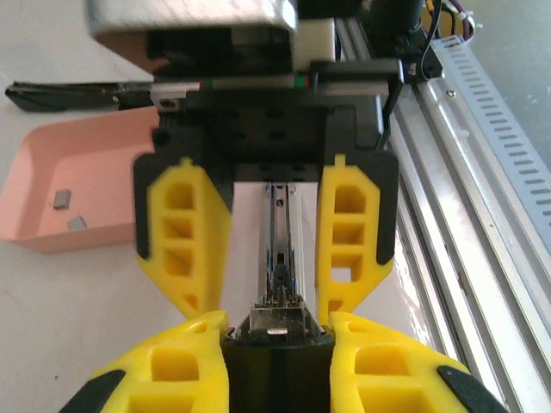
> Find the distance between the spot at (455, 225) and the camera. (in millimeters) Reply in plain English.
Its depth is about 293 mm.
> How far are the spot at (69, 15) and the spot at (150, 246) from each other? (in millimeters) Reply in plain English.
Around 583 mm.
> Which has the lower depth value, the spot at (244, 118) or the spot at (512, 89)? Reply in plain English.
Looks like the spot at (244, 118).
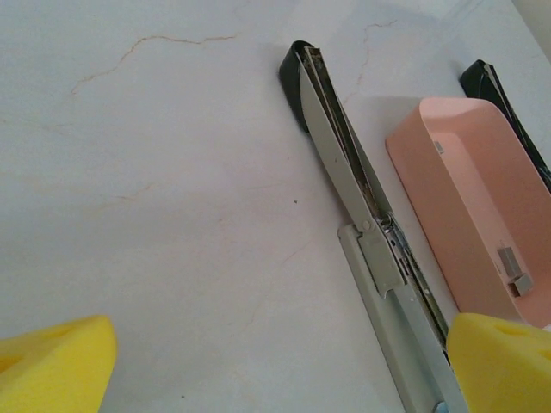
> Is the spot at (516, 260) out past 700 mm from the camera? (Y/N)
N.
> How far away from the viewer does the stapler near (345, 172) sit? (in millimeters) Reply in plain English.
Depth: 217 mm.
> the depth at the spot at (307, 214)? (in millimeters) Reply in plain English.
The camera is 220 mm from the spot at (307, 214).
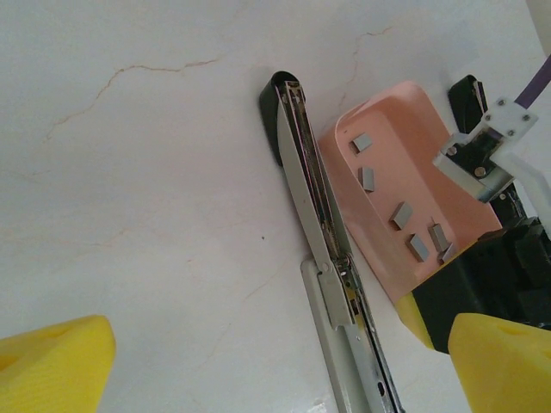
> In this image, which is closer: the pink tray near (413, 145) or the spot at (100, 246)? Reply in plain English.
It's the spot at (100, 246).
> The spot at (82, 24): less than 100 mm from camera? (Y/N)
N.
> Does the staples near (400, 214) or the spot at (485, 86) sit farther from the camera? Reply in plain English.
The spot at (485, 86) is the farther one.
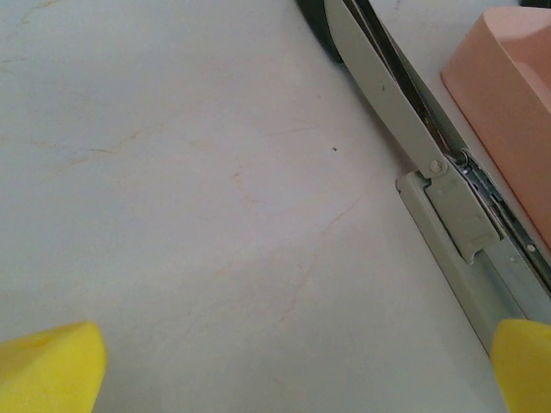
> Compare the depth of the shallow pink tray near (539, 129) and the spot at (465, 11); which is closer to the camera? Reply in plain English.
It's the shallow pink tray near (539, 129).
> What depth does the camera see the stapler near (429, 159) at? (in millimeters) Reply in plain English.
I'd say 175 mm.
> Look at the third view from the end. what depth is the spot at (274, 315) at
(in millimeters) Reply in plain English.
The camera is 184 mm from the spot at (274, 315).
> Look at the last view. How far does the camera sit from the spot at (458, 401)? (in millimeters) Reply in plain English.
152 mm from the camera.
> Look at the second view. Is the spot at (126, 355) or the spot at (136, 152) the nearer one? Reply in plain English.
I'd say the spot at (126, 355).
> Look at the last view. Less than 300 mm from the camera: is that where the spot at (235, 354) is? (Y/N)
Y.
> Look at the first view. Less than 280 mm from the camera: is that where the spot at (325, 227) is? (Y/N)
Y.
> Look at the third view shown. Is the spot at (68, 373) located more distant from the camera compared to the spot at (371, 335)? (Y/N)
N.
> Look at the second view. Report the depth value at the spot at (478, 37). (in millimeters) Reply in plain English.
It's roughly 485 mm from the lens.
